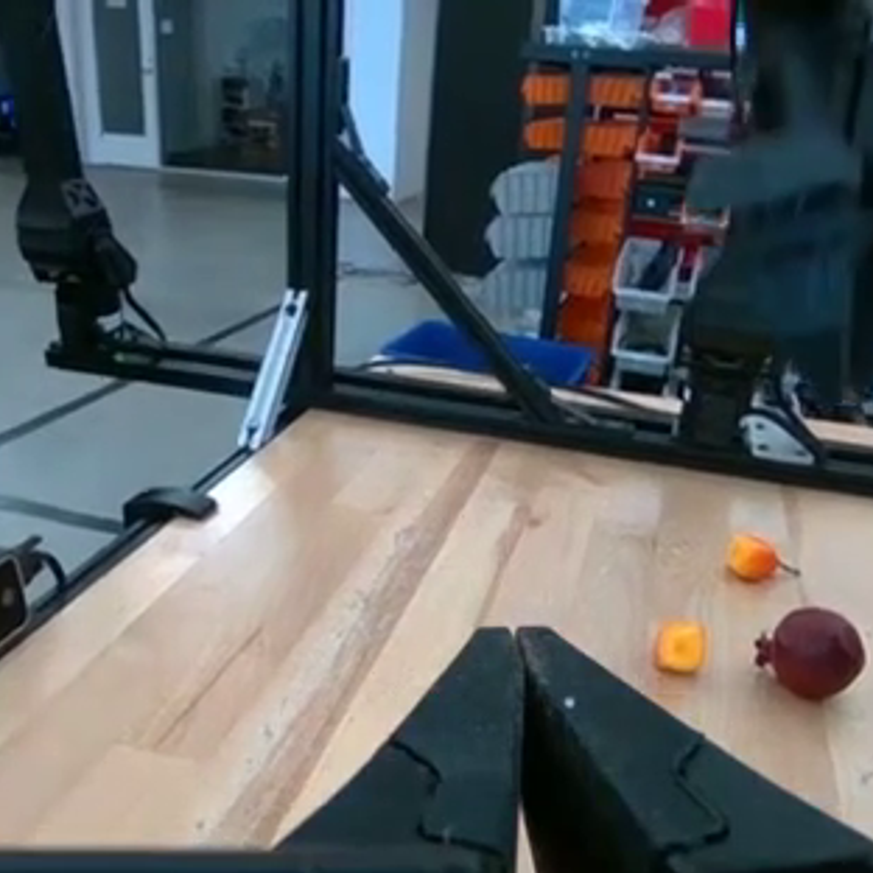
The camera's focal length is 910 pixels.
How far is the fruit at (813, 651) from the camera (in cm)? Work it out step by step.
Real size ≈ 4.9 cm
Opposite edges: (781, 684), (846, 619)
Size in the image = sqrt((846 - 781)^2 + (684 - 619)^2) = 92 px
Depth = focal length * real size / size in the image = 910 * 4.9 / 92 = 48.5 cm
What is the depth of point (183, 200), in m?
5.281
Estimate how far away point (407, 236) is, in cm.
77.2
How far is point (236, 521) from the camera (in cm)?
63.6
